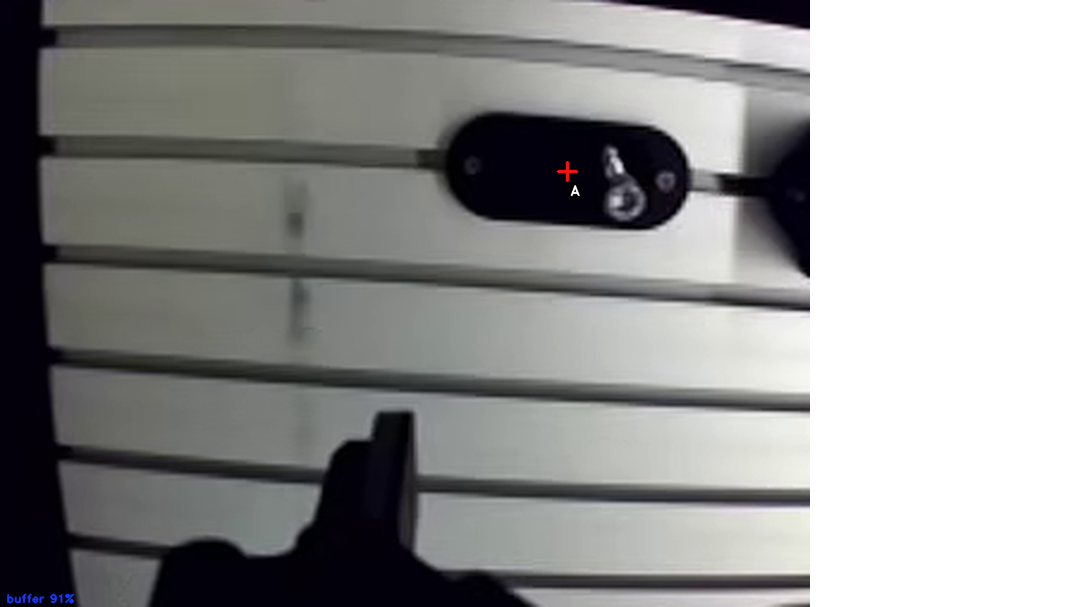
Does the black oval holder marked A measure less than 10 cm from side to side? Yes.
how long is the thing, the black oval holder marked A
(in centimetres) 10.6
